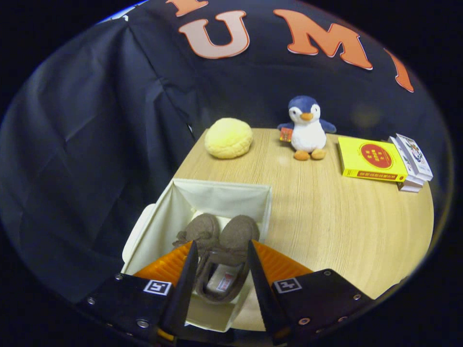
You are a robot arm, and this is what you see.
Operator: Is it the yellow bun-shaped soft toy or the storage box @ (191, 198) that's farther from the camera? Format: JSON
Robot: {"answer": "yellow bun-shaped soft toy"}
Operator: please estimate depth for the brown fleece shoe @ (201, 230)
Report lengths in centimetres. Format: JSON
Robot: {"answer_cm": 30.6}
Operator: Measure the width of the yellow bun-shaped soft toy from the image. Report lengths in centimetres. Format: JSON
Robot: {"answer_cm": 15.6}
